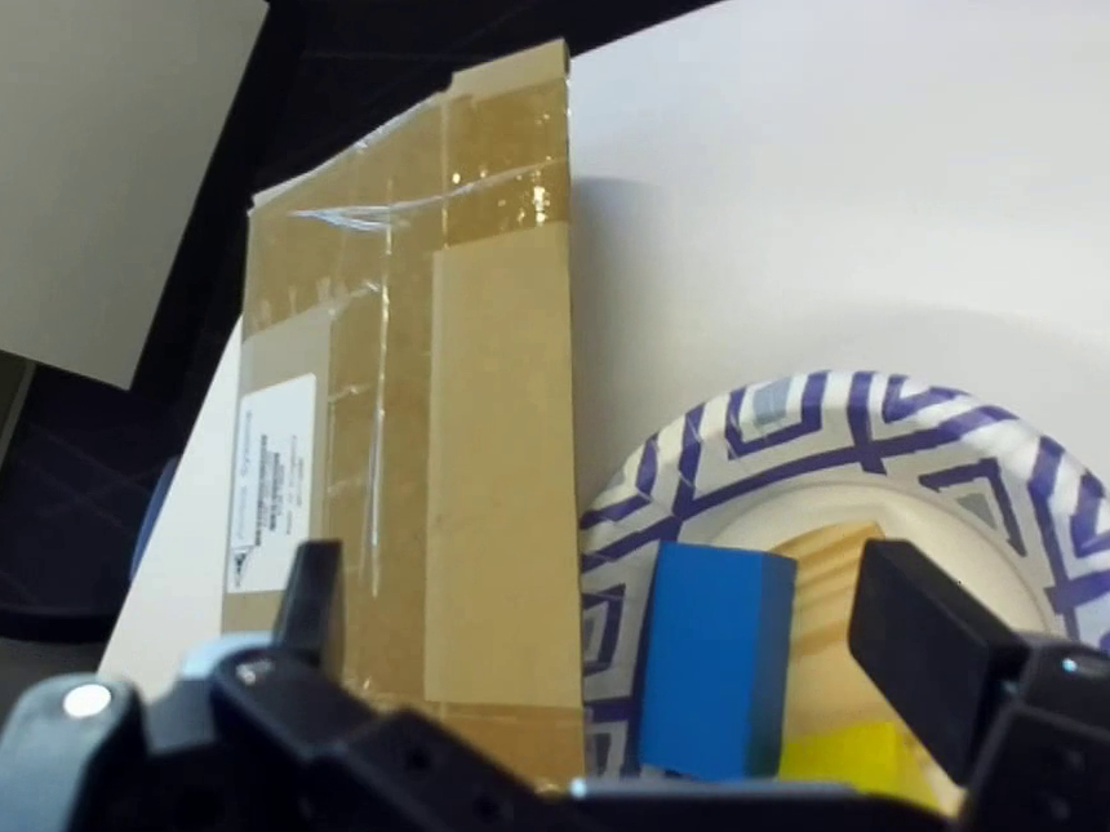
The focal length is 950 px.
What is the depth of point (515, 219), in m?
0.29
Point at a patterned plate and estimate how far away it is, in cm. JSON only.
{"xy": [860, 434], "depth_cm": 25.4}
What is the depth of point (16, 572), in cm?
205.3
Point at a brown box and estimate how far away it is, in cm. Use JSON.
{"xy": [402, 455], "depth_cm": 29.1}
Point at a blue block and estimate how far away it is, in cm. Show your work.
Position in the image: (723, 588)
Edge pixels: (642, 658), (787, 669)
Span in the image = sqrt((787 - 642)^2 + (669 - 658)^2) = 145 px
Physical span ≈ 3.9 cm
Depth = focal length * physical span / span in the image = 950 * 3.9 / 145 = 25.6 cm
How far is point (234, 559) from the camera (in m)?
0.35
